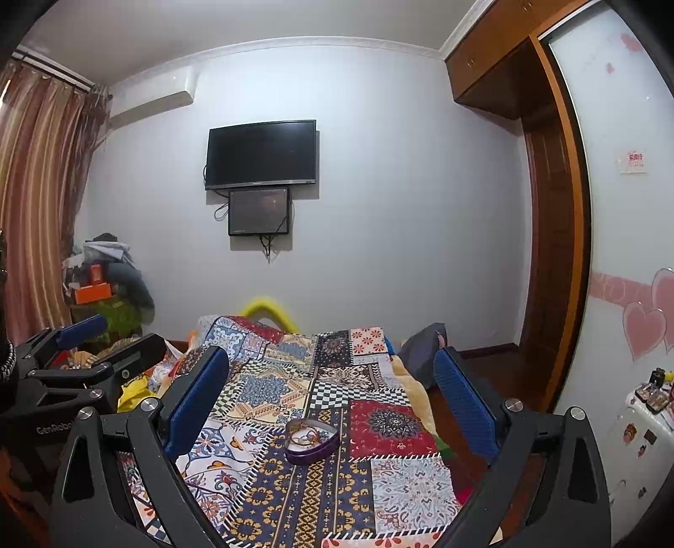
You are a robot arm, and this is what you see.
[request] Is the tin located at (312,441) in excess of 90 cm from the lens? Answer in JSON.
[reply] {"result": false}
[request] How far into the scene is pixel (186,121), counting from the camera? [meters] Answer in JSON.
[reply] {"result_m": 1.447}
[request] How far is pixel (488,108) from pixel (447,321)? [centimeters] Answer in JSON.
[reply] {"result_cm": 173.6}
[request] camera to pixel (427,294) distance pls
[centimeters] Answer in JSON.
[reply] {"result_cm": 171.1}
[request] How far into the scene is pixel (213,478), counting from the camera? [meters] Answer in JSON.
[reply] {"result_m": 0.272}
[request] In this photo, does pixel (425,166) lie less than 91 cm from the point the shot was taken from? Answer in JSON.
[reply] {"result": false}
